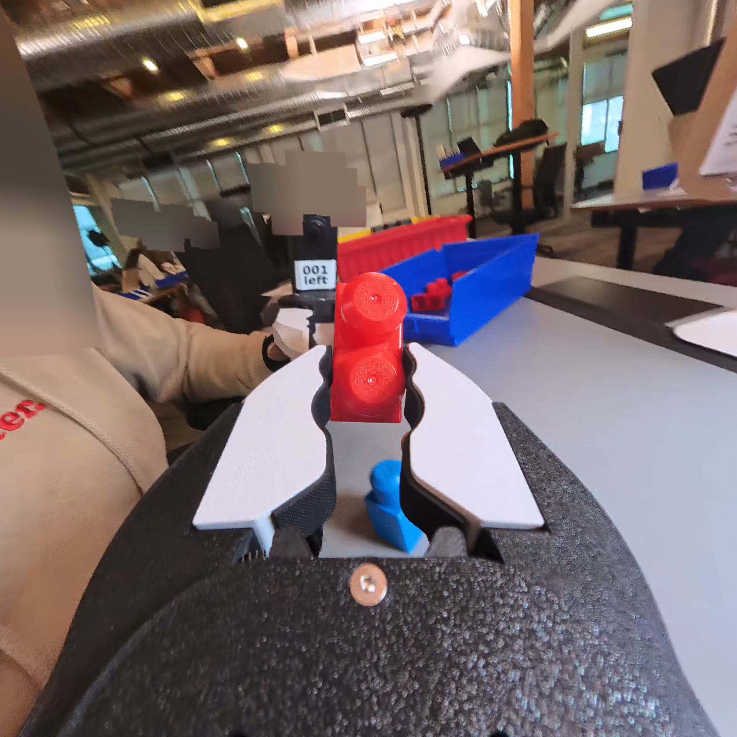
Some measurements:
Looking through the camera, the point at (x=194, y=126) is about 4700 mm away.
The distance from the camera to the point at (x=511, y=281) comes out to 534 mm.
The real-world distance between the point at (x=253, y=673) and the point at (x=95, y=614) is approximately 30 mm.
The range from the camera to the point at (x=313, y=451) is 78 mm.
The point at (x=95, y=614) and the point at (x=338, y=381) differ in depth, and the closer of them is the point at (x=95, y=614).
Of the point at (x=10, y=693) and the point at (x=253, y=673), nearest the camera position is the point at (x=253, y=673).
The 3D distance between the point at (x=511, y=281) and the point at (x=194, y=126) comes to 6177 mm.
